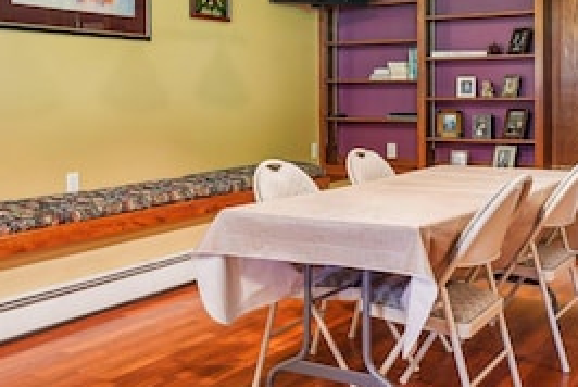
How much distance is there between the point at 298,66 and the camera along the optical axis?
597 centimetres

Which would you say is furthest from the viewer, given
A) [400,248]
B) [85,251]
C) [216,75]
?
[216,75]

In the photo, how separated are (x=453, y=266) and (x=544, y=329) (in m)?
1.49

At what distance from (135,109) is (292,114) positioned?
5.63ft

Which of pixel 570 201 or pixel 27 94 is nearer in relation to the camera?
pixel 570 201

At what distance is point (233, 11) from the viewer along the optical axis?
205 inches

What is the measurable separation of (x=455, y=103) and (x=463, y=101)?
0.39 ft

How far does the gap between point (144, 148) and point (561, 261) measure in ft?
8.29

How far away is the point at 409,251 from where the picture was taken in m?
2.33

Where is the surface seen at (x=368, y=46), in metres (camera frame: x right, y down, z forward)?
(0.67, -1.24, 6.14)

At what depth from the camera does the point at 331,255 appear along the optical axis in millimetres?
2482

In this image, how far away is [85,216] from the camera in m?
3.81

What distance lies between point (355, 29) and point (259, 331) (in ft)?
10.5

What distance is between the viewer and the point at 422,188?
3307 millimetres

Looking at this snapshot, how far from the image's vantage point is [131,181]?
4572 millimetres

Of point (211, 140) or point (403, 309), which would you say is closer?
point (403, 309)

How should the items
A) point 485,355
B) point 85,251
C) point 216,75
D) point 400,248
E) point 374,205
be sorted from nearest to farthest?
1. point 400,248
2. point 374,205
3. point 485,355
4. point 85,251
5. point 216,75

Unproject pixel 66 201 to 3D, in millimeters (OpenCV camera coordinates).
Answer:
(-1131, 23, 3927)

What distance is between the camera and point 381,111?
20.2 feet

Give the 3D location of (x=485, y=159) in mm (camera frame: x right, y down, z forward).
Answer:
(1496, -263, 5619)

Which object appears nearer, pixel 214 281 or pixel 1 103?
pixel 214 281

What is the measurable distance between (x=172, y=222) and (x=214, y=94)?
1.06 metres

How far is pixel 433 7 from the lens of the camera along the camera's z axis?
18.8ft
